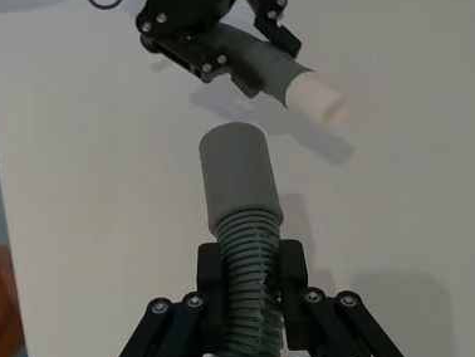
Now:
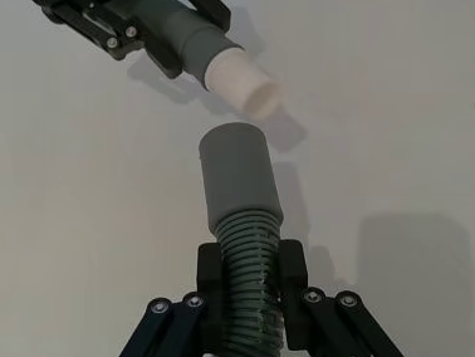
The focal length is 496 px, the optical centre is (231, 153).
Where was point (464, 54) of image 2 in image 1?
[473, 105]
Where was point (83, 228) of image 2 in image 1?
[146, 232]
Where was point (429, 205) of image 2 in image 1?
[442, 229]
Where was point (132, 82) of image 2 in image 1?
[186, 111]
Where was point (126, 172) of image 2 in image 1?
[183, 188]
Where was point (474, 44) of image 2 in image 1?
out of view
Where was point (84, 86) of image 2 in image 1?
[144, 112]
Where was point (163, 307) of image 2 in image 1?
on the gripper
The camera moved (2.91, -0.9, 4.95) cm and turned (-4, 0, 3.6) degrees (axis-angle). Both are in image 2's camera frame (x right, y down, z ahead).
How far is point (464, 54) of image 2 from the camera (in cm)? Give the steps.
Same point in image 1: (473, 105)
Lens distortion: small
Corrected for the turn = (473, 105) rotated by (4, 0, -3.6) degrees = (471, 54)
Disparity in x = 471 − 464 = 7 px, too small to triangulate
Depth ≈ 32.8 cm
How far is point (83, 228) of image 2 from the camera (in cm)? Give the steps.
Same point in image 1: (146, 232)
Lens distortion: small
Corrected for the turn = (146, 232) rotated by (4, 0, -3.6) degrees = (151, 202)
Disparity in x = 151 − 83 = 68 px
Pixels from centre = 151 − 231 = -80 px
Depth = (focal length × move right − pixels from centre × move ahead) ÷ disparity = (496 × 2.91 − (-80) × 4.95) ÷ 68 = (1443.36 − (-396)) ÷ 68 = 1839.36 ÷ 68 = 27.0 cm
